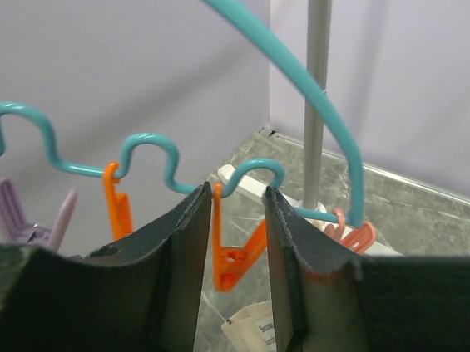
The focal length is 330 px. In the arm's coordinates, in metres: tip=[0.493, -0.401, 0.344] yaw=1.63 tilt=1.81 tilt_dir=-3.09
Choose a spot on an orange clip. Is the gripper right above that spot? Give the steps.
Orange clip: at (232, 261)
Going straight down, the gripper lands at: (243, 256)
Gap right in the image: about -0.007 m
Gap up in the image: about 0.000 m
Image right, in the arm's axes = (cos(yaw), sin(yaw)) = (cos(1.63), sin(1.63)) = (-0.059, 0.998)
Image up, in the arm's axes = (-sin(yaw), cos(yaw)) = (-0.998, -0.059)
Move = gap right * image right + gap up * image up = -0.007 * (-0.059, 0.998) + 0.000 * (-0.998, -0.059) = (0.000, -0.007) m
Target = tip + move = (0.493, -0.401) + (0.000, -0.007) = (0.493, -0.408) m
Length of the move = sqrt(0.000^2 + (-0.007)^2) = 0.007 m
Lined up (within 0.02 m)? 0.007 < 0.02, so yes
